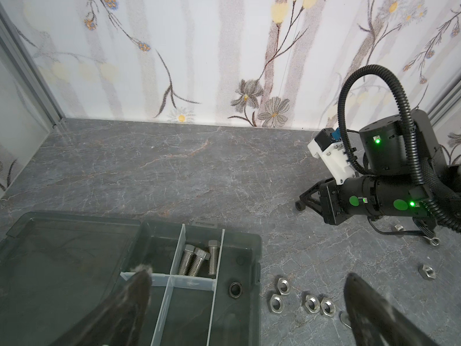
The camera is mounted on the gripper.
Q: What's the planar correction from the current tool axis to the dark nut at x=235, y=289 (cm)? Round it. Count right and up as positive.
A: [-2, -22]
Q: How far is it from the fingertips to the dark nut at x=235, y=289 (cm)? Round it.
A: 26
